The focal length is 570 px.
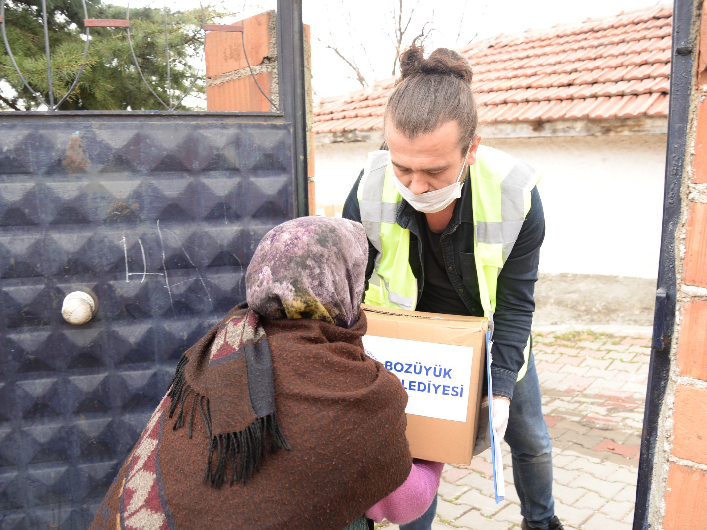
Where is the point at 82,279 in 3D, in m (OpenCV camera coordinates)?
(-1.12, 0.06, 2.38)

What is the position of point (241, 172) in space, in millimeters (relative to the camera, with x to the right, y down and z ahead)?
(-484, -396, 2472)

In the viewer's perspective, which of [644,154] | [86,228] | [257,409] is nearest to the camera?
[257,409]

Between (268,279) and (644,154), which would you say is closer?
(268,279)

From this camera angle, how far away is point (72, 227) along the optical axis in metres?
2.34

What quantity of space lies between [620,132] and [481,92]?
7.47 ft

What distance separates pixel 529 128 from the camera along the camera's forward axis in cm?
642

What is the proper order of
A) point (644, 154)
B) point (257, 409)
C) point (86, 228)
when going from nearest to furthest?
point (257, 409) → point (86, 228) → point (644, 154)

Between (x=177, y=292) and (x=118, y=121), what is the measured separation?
74 centimetres

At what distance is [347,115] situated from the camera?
29.9 ft

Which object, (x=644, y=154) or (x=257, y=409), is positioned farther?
(x=644, y=154)

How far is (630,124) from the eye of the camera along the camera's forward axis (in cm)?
578

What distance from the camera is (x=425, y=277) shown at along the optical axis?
84.0 inches

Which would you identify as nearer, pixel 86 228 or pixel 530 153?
pixel 86 228

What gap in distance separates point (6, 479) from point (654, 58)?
7.31 metres

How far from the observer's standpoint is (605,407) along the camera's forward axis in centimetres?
443

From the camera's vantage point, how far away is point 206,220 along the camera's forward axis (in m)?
2.47

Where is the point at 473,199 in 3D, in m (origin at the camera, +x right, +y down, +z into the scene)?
(0.40, -0.22, 1.94)

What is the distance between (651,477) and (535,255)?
76cm

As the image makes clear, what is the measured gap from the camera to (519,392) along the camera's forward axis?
7.26 ft

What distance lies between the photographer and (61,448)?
2485 millimetres

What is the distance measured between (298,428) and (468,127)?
1087 millimetres

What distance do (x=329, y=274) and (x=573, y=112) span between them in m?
5.56
